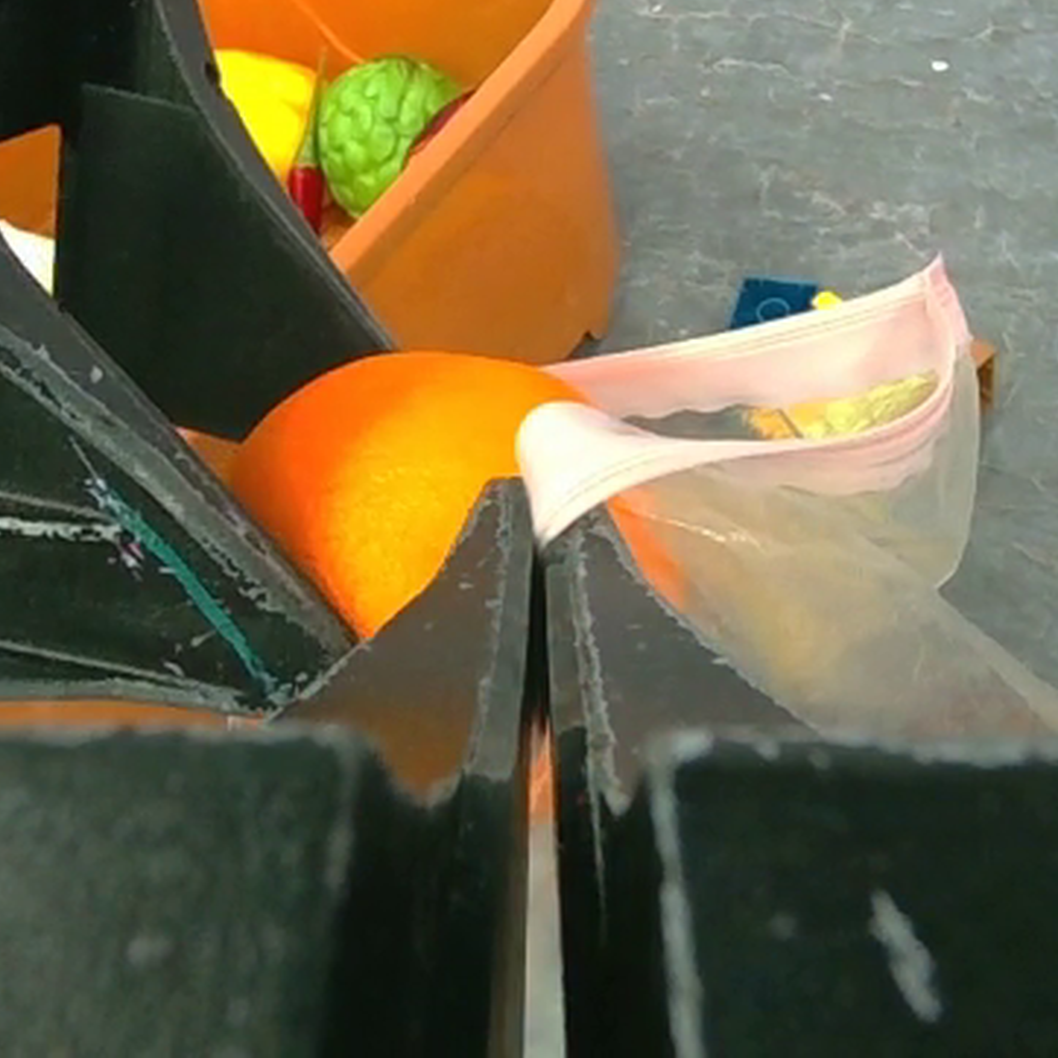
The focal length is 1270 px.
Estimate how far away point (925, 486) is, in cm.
17.0
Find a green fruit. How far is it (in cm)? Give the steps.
Pixel: (384, 100)
Edges: (328, 177), (415, 60)
Span in the image = √((415 − 328)² + (177 − 60)²) = 146 px
Actual span ≈ 6.1 cm
Depth = focal length × actual span / span in the image = 1270 × 6.1 / 146 = 53.1 cm
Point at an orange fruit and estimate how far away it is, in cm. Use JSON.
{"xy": [384, 489], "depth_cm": 16.9}
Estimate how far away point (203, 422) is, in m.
0.225
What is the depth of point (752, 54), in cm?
63.1
